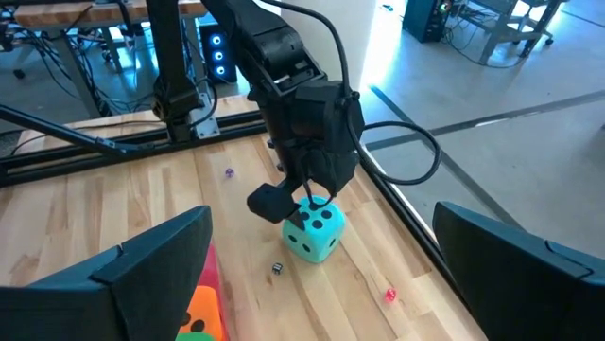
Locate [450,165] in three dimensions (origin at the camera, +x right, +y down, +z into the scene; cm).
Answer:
(96.7, -2.2, 198.3)

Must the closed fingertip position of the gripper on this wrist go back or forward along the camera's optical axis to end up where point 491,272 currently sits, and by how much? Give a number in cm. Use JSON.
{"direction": "back", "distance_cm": 3.0}

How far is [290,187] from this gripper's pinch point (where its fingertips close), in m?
0.314

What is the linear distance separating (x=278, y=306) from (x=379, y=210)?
0.269 metres

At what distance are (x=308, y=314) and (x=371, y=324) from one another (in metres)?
0.096

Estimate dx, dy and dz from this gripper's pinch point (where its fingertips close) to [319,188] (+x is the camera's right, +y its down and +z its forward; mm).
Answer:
(28, 21, 532)

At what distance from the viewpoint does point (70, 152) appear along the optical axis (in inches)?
26.42

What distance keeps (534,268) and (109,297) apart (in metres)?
0.088

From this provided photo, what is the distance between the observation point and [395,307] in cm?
48.2

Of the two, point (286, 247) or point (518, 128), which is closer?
point (286, 247)

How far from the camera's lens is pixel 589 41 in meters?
3.470

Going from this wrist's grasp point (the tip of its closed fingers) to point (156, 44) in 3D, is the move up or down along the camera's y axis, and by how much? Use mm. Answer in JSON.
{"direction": "up", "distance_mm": 227}

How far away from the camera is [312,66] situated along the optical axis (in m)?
0.369

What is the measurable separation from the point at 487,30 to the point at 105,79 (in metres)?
3.671

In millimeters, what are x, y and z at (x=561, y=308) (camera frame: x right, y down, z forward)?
(52, 28, 61)

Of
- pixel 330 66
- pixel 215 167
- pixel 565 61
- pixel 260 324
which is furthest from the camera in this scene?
pixel 565 61

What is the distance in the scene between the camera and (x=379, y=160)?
1.982 metres

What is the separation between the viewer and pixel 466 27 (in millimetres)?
3523

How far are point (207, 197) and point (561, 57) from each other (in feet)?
13.366

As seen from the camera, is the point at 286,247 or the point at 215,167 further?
the point at 215,167

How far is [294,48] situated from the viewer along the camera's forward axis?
353 millimetres

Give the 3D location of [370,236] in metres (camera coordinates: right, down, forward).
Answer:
(0.129, 0.125, 0.572)

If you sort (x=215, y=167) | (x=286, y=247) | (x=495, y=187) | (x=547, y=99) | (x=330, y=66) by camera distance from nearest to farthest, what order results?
1. (x=330, y=66)
2. (x=286, y=247)
3. (x=215, y=167)
4. (x=495, y=187)
5. (x=547, y=99)

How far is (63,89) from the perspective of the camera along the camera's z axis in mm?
2360

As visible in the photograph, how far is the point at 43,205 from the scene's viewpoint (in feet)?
1.927

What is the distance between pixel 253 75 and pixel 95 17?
1432mm

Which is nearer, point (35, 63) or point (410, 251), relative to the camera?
point (410, 251)
